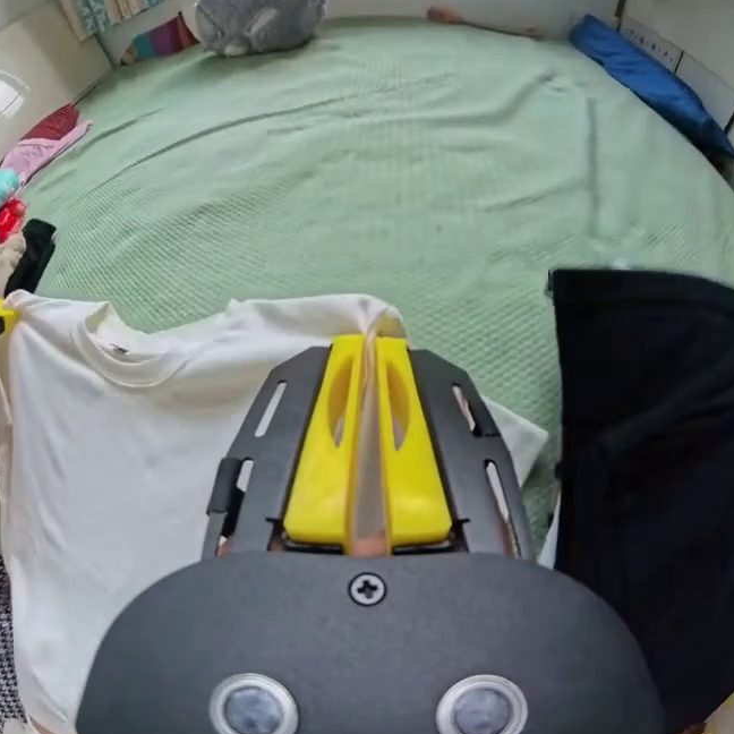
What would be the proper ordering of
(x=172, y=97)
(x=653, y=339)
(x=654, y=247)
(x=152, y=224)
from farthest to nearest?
(x=172, y=97) > (x=152, y=224) > (x=654, y=247) > (x=653, y=339)

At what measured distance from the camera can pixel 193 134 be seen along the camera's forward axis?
457 millimetres

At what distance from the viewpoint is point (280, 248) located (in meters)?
0.323

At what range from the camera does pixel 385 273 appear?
292 mm

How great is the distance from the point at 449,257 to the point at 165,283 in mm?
323

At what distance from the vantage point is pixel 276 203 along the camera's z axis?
349 millimetres

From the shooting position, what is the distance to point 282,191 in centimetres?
35.5

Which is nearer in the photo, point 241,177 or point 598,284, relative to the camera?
point 598,284

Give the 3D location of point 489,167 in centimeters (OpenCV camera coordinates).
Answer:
(15.7, -25.4, 33.7)

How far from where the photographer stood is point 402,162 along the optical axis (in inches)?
13.88

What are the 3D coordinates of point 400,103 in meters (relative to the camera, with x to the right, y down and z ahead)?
(0.054, -0.450, 0.426)

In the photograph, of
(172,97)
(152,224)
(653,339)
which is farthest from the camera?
(172,97)

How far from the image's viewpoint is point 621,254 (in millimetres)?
277

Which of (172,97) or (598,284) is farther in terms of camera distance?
(172,97)

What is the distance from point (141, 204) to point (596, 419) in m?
0.620

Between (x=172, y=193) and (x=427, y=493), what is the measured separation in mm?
532

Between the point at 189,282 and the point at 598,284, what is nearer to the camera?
the point at 598,284

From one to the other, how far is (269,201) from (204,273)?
0.122 m

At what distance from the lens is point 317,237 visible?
1.053ft

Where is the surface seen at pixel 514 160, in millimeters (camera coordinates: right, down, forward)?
(198, -275, 340)

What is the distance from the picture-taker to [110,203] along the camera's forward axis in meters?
0.406

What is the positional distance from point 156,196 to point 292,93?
1.160 ft

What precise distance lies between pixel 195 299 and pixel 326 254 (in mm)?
152
